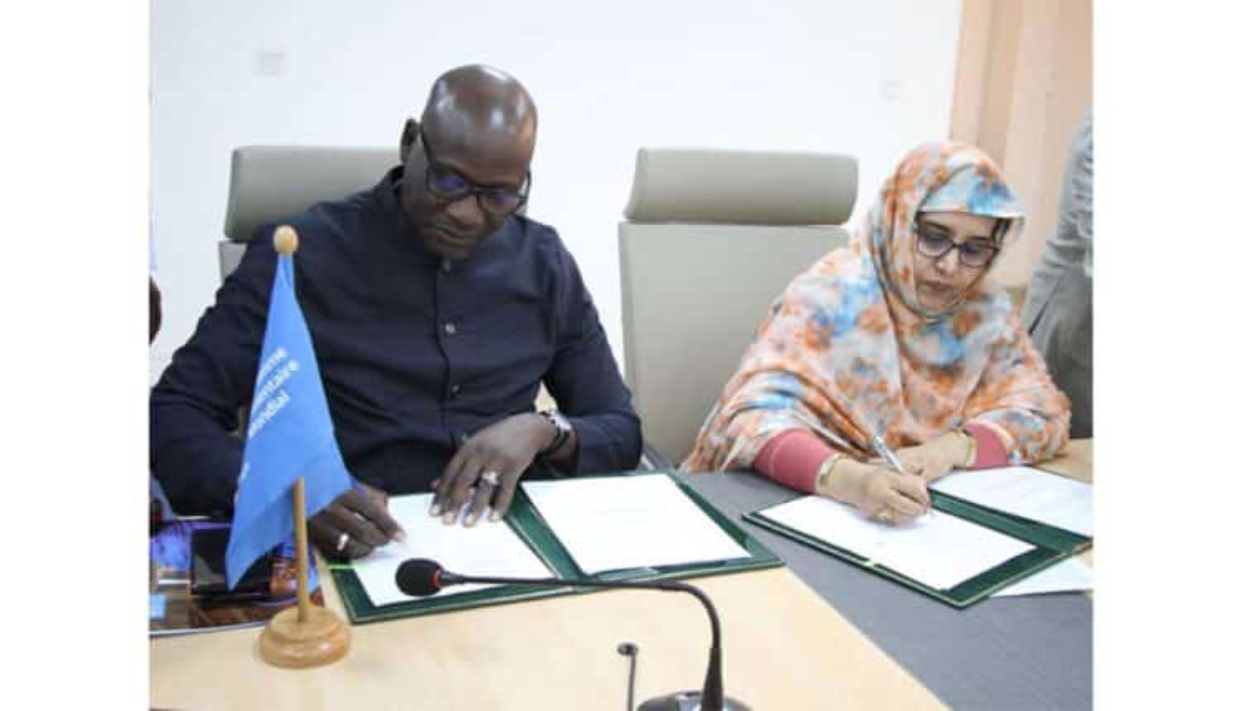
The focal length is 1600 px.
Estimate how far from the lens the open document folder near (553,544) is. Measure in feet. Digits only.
5.4
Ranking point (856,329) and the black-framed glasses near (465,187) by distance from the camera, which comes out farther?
point (856,329)
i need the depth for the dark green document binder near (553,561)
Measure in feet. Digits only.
5.3
